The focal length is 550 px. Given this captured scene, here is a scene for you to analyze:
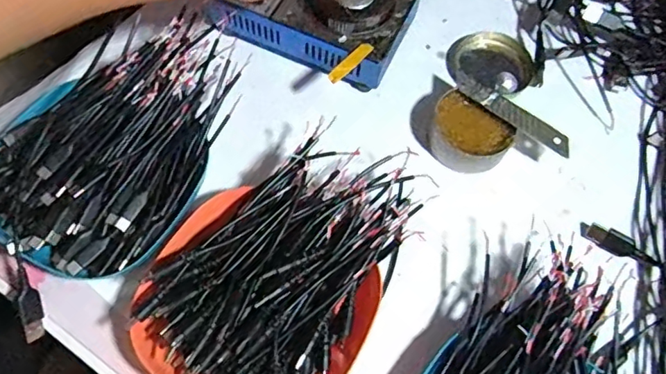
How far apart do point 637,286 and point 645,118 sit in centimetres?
14.6

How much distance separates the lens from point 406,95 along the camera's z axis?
17.90 inches

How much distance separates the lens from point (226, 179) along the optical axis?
0.410 m

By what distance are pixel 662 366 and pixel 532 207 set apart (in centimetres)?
13.2

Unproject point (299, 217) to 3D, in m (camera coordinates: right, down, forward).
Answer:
(-0.022, 0.020, 0.358)

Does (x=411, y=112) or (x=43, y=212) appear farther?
(x=411, y=112)

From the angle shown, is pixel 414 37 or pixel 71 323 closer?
pixel 71 323

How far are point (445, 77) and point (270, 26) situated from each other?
152mm

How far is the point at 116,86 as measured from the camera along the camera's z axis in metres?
0.383

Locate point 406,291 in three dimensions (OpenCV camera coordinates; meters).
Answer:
(0.050, 0.072, 0.380)

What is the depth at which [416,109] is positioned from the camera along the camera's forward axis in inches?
17.68

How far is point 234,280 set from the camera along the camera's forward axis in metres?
0.341

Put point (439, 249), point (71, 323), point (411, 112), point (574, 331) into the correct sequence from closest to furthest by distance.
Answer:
point (574, 331)
point (71, 323)
point (439, 249)
point (411, 112)

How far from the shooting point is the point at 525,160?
17.05 inches

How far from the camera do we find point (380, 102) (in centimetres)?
45.1

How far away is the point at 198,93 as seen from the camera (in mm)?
395

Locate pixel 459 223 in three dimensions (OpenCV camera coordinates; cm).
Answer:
(9.3, 2.7, 40.4)

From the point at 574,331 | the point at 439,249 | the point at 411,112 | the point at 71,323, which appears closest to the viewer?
the point at 574,331

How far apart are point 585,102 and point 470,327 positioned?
23.1 centimetres

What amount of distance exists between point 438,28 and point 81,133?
0.997 ft

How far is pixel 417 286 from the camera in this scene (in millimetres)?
382

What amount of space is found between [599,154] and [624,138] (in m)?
0.027

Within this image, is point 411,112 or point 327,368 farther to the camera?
point 411,112
